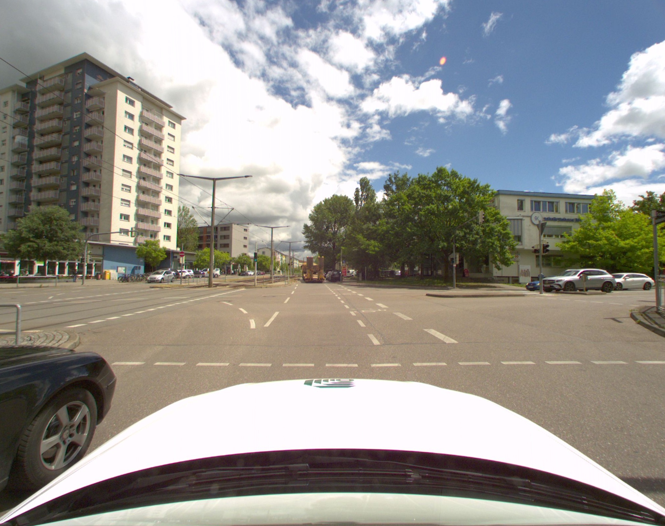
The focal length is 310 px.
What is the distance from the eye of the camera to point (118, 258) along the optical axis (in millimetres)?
51972

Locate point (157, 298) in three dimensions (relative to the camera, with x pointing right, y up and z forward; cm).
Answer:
(-955, -191, 1642)

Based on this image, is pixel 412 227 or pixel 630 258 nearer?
pixel 412 227

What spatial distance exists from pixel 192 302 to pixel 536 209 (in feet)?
142

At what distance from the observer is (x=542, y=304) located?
12267mm

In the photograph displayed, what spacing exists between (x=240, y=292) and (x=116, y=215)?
4826 centimetres

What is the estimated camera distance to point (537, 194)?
119ft

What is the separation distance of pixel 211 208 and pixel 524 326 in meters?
25.2

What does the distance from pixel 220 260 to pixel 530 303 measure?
61.8 m

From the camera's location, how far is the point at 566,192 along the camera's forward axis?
121 feet

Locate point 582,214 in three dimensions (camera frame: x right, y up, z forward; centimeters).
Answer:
(2981, 573, 3743)

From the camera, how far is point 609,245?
103ft

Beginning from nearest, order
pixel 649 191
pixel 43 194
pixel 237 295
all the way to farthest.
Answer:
pixel 237 295
pixel 649 191
pixel 43 194

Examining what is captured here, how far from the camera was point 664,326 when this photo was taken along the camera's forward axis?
695 cm

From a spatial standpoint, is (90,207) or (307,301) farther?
(90,207)

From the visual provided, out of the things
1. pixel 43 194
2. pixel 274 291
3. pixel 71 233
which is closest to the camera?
pixel 274 291

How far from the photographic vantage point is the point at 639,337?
6.42 m

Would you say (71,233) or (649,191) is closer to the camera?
(71,233)

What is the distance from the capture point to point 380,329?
25.0 feet

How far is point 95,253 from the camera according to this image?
48.7 meters

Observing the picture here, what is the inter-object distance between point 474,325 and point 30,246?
45435 millimetres

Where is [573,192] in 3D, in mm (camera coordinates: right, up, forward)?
(28327, 8138, 36962)

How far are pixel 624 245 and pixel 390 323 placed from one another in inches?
1356
